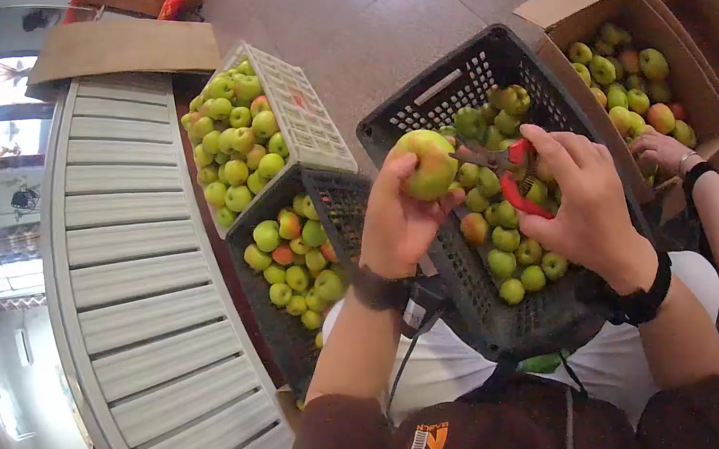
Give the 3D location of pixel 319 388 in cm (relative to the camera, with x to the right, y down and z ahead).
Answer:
(-5.1, 19.9, 32.6)

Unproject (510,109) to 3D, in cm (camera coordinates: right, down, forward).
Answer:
(31.1, -24.8, 54.3)

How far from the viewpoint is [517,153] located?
0.727 ft

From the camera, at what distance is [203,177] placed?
2.626 feet

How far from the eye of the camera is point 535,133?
0.690 ft

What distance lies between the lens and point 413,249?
287 millimetres

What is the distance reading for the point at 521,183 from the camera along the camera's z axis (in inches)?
8.78

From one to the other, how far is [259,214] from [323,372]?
0.524m

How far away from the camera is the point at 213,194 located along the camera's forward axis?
0.763 metres

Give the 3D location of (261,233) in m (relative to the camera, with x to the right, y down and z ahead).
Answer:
(-0.250, 0.019, 0.741)

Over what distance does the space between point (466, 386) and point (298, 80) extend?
1.013 meters

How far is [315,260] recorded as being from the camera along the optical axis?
76.2 centimetres

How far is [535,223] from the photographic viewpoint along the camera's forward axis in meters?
0.218

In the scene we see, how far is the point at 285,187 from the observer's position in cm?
69.8

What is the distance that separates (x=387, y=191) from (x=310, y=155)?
0.500 meters
